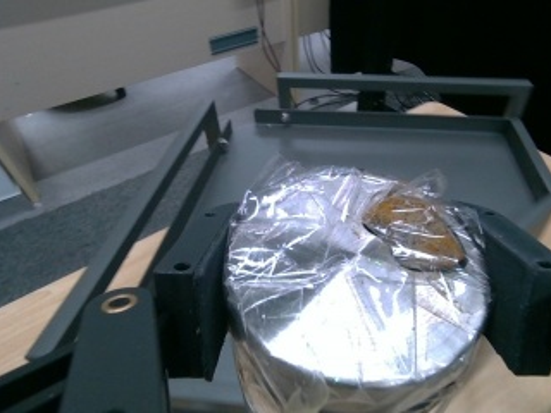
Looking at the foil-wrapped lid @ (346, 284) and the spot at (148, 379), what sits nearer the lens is the spot at (148, 379).
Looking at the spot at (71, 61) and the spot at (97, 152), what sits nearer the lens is the spot at (71, 61).
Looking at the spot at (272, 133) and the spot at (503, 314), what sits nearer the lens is the spot at (503, 314).
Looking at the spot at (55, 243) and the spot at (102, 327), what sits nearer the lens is the spot at (102, 327).
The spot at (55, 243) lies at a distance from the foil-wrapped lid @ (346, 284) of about 158.9 centimeters.
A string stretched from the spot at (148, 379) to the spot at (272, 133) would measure 47.0 centimeters.
